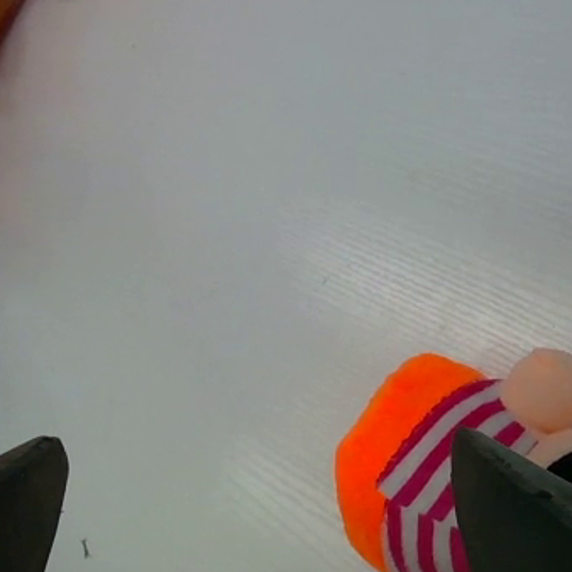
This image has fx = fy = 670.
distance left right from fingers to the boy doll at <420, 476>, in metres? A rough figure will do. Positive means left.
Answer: -0.05
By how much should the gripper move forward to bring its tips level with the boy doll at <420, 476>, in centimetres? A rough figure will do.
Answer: 3
